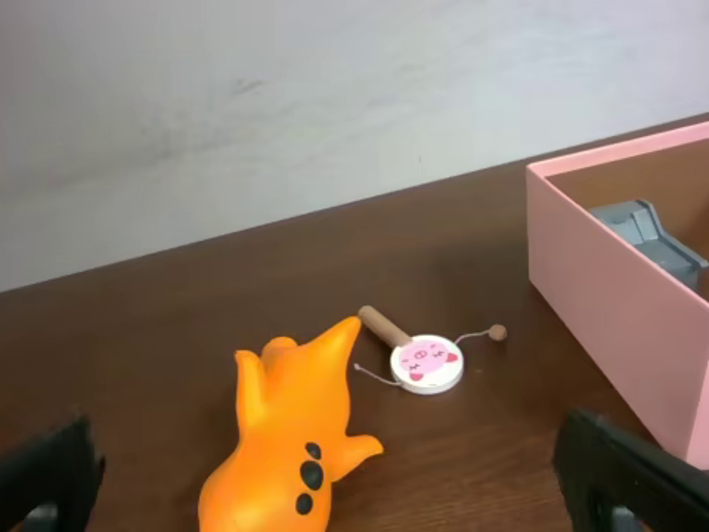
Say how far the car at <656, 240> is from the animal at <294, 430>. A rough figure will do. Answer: Around 0.24m
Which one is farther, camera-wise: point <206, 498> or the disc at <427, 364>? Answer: The disc at <427, 364>
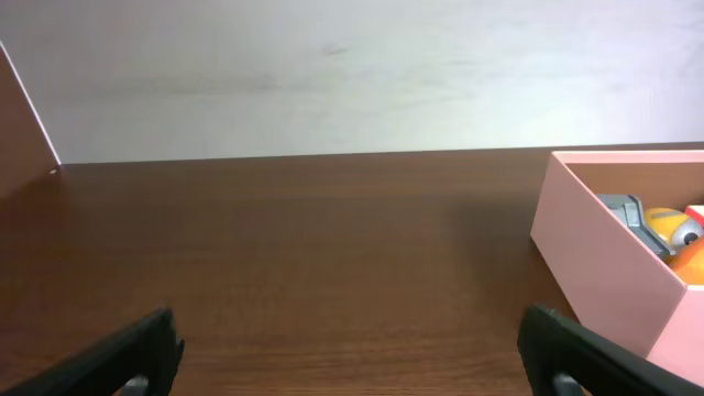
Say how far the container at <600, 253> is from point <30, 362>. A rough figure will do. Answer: Around 0.46m
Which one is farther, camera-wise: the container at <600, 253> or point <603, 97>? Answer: Point <603, 97>
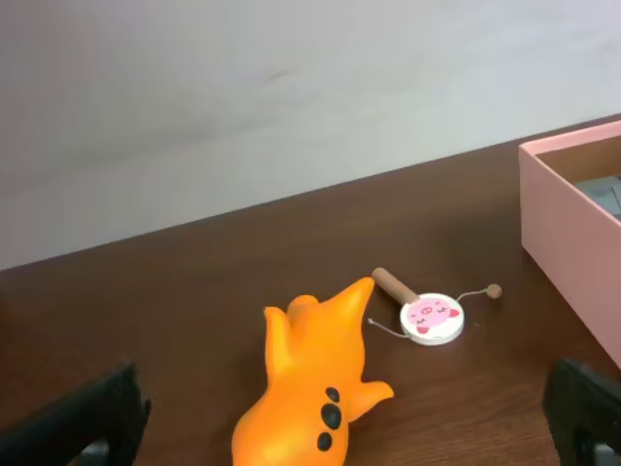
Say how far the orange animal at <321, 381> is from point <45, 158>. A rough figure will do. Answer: Around 0.56m
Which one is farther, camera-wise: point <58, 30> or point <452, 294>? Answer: Point <58, 30>
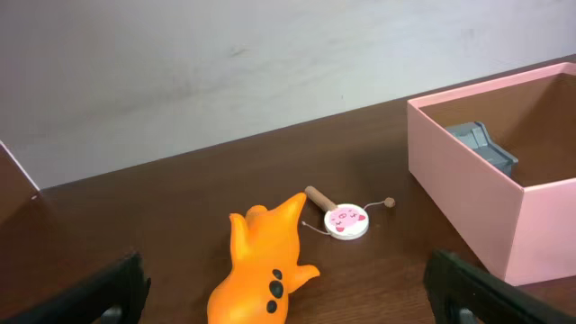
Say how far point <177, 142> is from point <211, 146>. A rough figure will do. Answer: Around 0.07m
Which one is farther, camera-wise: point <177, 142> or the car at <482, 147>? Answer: Point <177, 142>
